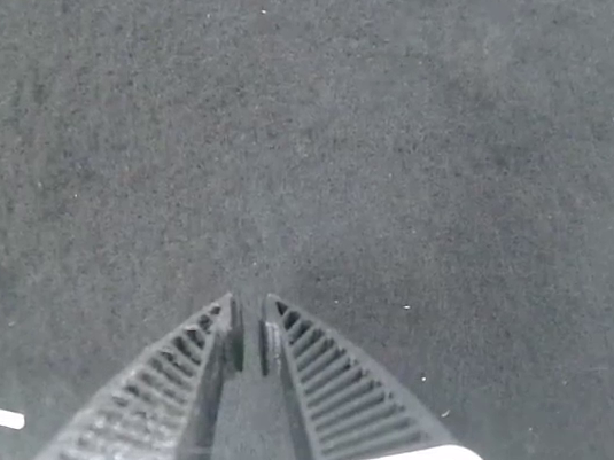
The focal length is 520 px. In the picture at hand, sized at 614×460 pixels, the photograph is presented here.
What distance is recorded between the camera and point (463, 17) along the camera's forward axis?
0.199 meters

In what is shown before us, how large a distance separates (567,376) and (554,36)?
0.403ft

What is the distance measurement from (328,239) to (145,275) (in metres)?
0.060

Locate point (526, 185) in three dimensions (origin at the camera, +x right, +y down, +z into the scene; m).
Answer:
(0.074, -0.015, 0.180)

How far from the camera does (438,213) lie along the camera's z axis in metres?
0.175

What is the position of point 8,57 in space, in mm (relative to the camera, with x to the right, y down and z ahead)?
(-106, -61, 181)

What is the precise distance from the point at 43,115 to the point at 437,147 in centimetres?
13.6

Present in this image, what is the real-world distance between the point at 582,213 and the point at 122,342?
0.155 m

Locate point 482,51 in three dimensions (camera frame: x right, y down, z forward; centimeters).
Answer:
(6.4, -6.5, 19.5)

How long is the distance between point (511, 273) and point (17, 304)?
15.6cm

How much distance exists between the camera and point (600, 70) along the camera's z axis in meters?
0.196

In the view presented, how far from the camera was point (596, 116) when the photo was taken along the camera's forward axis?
190 millimetres

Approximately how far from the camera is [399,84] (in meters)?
0.189

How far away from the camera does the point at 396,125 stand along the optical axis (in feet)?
0.602

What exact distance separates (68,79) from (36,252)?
63mm

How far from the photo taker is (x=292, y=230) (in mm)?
169

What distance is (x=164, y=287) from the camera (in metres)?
0.161

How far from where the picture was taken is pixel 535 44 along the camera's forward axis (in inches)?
7.77
